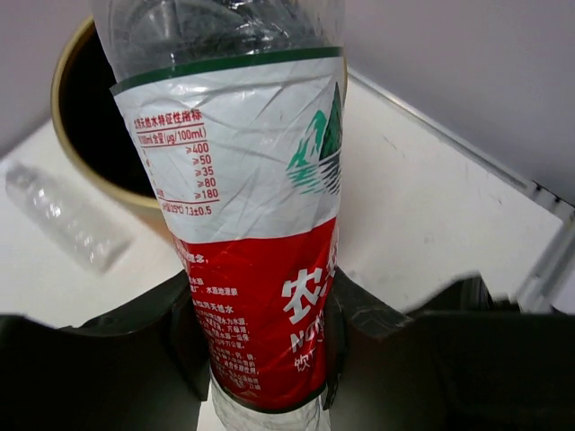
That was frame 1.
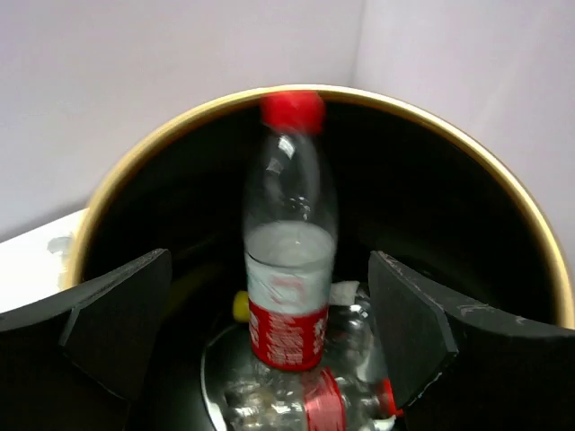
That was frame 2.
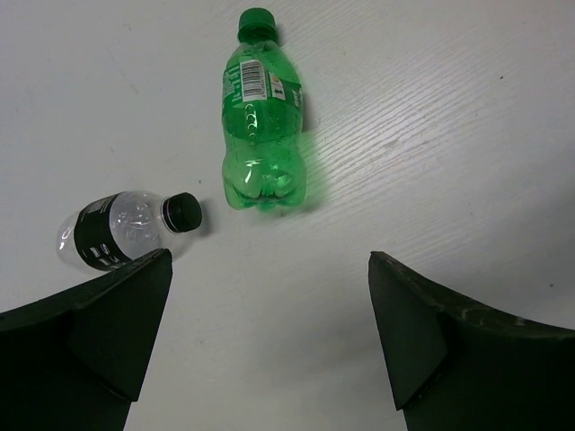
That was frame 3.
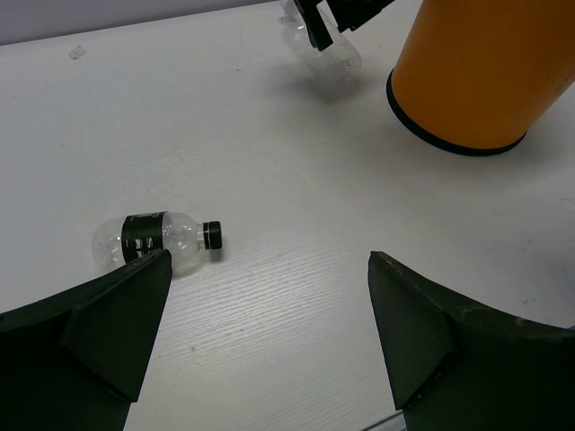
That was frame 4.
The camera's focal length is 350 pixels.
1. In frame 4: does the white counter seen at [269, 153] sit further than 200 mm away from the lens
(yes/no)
yes
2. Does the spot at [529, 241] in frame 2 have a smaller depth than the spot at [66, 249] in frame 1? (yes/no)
yes
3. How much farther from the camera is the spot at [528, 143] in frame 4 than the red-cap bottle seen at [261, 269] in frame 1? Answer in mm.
458 mm
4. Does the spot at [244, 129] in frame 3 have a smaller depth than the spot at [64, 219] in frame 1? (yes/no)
yes
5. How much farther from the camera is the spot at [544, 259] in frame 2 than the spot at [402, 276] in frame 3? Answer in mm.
44 mm
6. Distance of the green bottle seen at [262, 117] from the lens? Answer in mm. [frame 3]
about 241 mm
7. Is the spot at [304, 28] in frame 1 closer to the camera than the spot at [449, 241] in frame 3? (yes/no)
yes
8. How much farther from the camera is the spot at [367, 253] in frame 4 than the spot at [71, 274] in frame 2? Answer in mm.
277 mm
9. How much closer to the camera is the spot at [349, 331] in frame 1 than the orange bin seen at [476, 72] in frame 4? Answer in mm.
358 mm
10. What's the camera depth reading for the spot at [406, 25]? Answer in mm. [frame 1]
about 490 mm
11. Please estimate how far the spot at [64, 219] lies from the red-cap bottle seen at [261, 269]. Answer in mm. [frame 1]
about 527 mm
